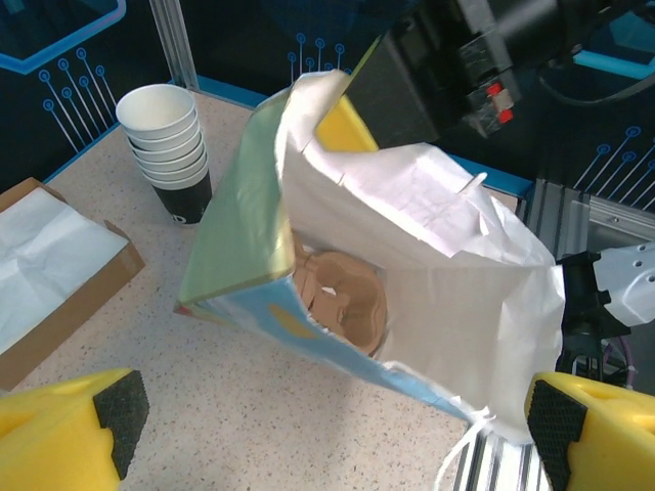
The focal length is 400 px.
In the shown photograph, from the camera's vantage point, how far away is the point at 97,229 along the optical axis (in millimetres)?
534

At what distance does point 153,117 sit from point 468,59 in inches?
17.30

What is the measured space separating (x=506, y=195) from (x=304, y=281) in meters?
0.407

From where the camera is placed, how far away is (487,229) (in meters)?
0.259

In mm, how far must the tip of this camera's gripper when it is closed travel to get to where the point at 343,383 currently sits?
396

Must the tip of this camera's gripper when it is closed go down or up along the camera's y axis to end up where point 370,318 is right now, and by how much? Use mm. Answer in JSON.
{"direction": "down", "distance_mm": 48}

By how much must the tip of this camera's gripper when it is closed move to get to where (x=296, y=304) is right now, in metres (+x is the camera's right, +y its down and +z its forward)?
(-0.016, -0.007, 0.093)

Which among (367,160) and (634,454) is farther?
(367,160)

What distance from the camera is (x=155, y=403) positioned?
446 millimetres

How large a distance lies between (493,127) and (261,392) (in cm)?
38.5

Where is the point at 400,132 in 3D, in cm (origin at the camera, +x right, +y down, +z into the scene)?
(3.9, -6.0, 21.3)

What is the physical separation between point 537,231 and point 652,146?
19.3cm

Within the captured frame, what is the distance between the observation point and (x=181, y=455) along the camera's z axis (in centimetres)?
41.6

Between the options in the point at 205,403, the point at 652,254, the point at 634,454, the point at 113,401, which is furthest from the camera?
the point at 205,403

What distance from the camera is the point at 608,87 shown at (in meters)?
0.541

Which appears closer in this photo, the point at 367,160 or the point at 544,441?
the point at 544,441

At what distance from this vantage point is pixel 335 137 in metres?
0.228

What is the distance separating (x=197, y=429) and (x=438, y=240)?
13.29 inches

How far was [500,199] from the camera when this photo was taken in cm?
65.7

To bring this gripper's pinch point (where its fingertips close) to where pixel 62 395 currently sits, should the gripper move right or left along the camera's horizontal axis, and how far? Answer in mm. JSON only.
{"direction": "left", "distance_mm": 53}

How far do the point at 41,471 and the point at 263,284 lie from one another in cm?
12.5

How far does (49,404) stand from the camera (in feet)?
0.238

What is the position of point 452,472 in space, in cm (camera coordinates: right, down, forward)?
(13.3, 24.0, 41.8)

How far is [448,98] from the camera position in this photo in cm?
20.6

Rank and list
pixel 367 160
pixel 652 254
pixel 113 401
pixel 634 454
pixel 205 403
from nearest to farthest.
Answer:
1. pixel 634 454
2. pixel 113 401
3. pixel 367 160
4. pixel 652 254
5. pixel 205 403

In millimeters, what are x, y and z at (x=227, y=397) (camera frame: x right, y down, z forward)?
(-114, 174, 453)
